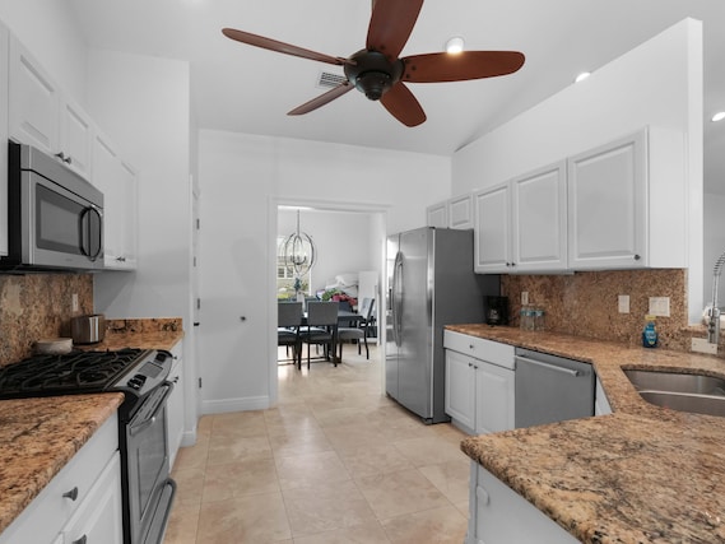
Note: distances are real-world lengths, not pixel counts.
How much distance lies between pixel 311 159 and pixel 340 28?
1.51 meters

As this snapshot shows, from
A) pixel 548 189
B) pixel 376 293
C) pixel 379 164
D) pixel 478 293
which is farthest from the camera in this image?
pixel 376 293

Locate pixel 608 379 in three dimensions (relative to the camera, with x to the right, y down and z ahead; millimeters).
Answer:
(1027, 447, 1602)

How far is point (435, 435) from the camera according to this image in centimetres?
319

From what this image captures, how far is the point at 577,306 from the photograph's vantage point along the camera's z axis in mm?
2883

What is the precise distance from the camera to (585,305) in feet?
9.25

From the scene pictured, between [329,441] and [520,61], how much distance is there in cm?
281

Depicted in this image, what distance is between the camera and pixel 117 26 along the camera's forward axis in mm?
2611

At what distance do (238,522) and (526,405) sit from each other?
1824 mm

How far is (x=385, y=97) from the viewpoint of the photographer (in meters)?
1.98

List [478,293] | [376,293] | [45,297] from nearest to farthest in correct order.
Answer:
[45,297] < [478,293] < [376,293]

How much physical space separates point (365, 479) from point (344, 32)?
3046 millimetres

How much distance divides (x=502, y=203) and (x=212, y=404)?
3196 millimetres

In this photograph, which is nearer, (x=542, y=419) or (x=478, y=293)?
(x=542, y=419)

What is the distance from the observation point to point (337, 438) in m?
3.11

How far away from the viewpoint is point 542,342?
2.55 metres

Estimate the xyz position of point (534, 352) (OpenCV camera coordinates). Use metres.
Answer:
(1.08, 0.50, 2.41)

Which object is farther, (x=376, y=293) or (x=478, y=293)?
(x=376, y=293)

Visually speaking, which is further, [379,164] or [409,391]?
[379,164]

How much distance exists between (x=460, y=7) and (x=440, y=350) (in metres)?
2.62

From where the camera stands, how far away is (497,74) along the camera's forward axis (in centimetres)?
171

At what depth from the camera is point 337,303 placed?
18.0ft

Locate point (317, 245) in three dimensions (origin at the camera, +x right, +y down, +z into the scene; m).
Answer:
(-1.02, -0.61, 8.87)
